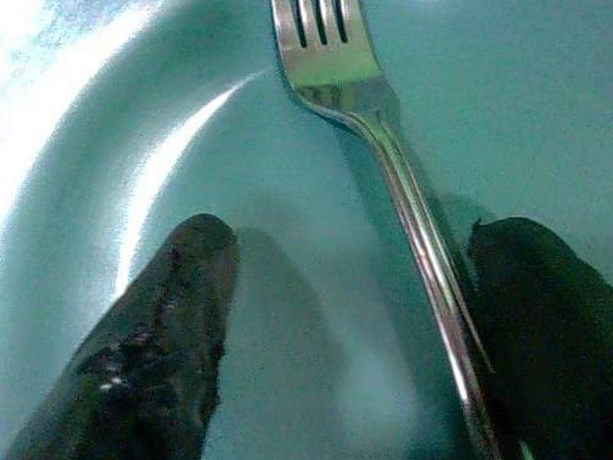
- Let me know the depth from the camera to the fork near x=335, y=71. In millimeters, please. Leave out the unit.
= 117
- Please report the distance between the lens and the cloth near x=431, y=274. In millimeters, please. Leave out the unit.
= No cloth visible.
